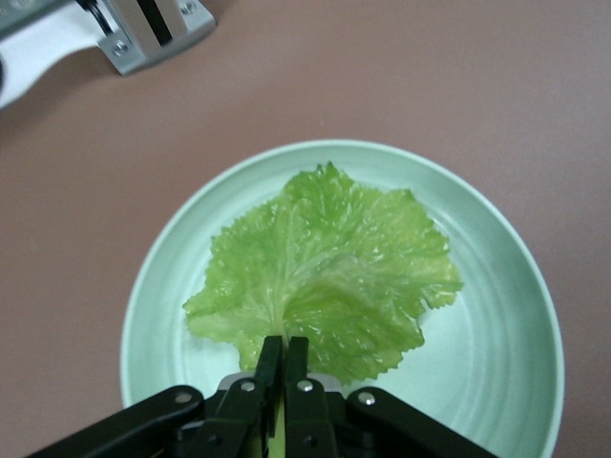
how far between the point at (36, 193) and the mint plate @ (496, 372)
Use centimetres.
28.4cm.
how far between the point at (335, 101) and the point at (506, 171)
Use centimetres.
11.4cm.
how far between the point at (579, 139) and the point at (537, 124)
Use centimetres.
2.5cm.
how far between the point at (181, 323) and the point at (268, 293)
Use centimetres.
5.4cm.
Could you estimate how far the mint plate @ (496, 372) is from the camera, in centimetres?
17.3cm.
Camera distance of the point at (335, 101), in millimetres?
243mm.
